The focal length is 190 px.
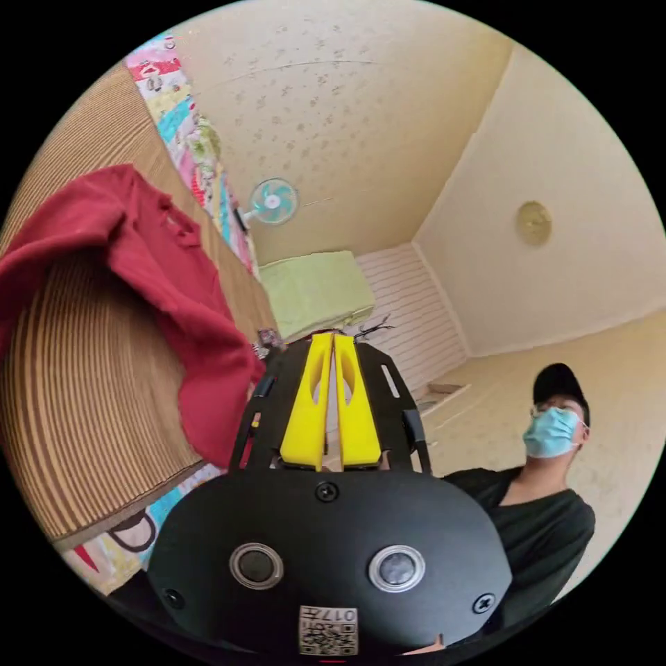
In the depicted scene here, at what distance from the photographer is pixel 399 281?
3.487 meters

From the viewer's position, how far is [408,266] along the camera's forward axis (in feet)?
11.691

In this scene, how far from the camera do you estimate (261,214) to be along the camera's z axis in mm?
1382

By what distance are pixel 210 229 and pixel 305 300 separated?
6.195 feet

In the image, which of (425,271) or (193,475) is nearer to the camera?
(193,475)

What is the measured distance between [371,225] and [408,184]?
0.838 meters

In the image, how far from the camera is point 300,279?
259.4 centimetres

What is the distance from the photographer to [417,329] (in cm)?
344.1

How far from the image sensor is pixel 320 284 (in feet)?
8.761

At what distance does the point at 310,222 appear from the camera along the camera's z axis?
6.922 feet

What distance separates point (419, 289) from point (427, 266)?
0.602 m

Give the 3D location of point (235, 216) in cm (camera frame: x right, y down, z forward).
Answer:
(-77.6, -95.0, 120.6)

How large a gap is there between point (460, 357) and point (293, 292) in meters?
3.460

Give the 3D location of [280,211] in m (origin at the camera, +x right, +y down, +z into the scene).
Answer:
(-0.471, -1.085, 1.404)

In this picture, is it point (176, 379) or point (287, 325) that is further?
point (287, 325)

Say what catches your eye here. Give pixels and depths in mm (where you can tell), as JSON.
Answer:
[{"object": "person", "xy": [548, 444]}, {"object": "red shirt", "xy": [173, 277], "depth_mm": 357}]

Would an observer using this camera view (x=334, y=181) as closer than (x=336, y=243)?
Yes

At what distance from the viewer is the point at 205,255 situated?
0.572 m
